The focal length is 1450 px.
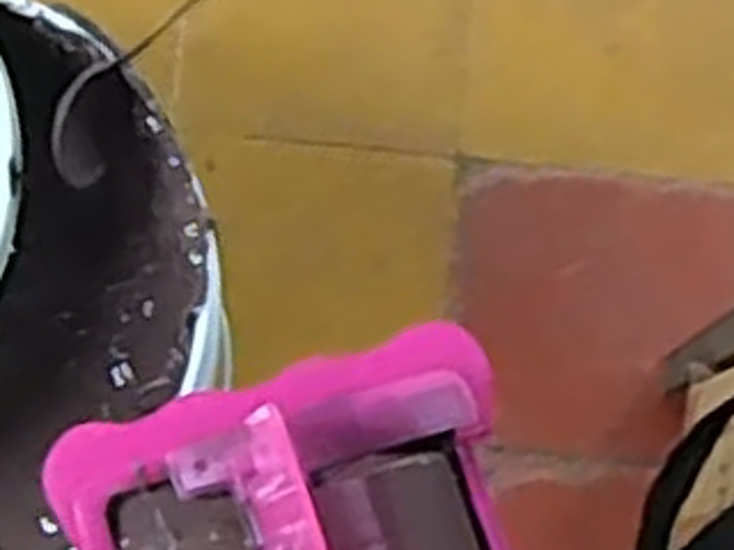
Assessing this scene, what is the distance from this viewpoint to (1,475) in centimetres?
68.7

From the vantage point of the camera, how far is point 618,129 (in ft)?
3.425

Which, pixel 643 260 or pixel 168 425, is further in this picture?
pixel 643 260

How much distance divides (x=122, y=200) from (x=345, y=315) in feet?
0.985

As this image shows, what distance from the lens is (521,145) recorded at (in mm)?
1032

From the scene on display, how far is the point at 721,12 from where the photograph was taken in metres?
1.073

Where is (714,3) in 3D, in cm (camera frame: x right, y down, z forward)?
(24.5, -19.5, 107.6)

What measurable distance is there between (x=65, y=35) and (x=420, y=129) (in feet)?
1.361

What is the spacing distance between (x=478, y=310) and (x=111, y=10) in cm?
33.2

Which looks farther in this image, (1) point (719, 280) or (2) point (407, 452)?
(1) point (719, 280)

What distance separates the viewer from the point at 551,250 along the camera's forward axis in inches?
39.96

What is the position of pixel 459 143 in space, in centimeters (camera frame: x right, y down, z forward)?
(6.3, -9.2, 102.8)

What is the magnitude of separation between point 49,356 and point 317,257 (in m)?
0.326

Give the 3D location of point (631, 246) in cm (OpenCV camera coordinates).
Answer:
(17.7, -2.0, 101.9)

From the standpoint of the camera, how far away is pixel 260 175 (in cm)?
100.9

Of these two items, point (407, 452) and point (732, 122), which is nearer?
point (407, 452)

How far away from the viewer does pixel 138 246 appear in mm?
709

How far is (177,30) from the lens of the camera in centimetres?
102.2

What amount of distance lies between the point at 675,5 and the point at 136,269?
0.529m

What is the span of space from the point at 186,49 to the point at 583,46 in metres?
0.283

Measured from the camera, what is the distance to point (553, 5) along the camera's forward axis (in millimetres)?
1069
